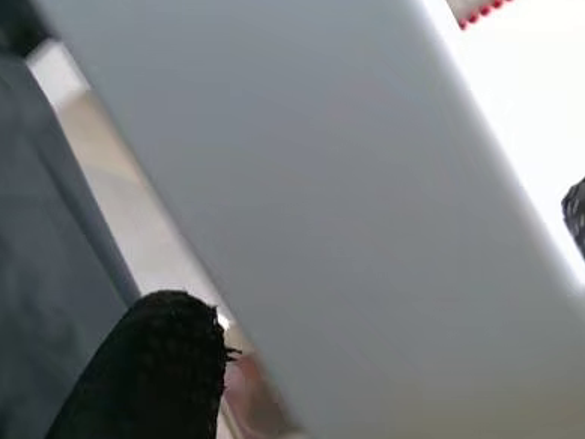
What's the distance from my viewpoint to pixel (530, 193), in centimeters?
Roughly 6.7 centimeters
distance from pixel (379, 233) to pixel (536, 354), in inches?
Roughly 0.9 inches
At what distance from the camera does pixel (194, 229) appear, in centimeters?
Roughly 7.3 centimeters
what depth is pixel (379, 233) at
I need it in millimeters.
Roughly 70 millimeters
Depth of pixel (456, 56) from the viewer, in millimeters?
Roughly 68 millimeters
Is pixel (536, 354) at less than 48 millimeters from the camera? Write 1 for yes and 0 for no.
0
